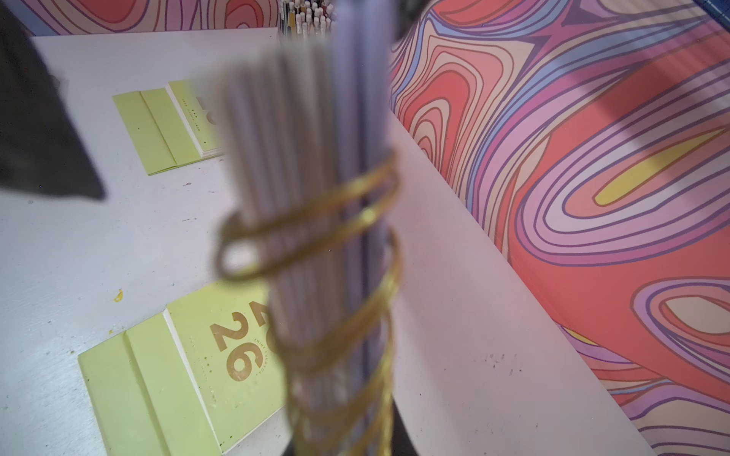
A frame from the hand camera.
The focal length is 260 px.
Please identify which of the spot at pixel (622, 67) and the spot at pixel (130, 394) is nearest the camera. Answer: spot at pixel (130, 394)
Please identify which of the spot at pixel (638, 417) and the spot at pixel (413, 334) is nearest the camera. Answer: spot at pixel (413, 334)
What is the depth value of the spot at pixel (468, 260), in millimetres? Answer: 500
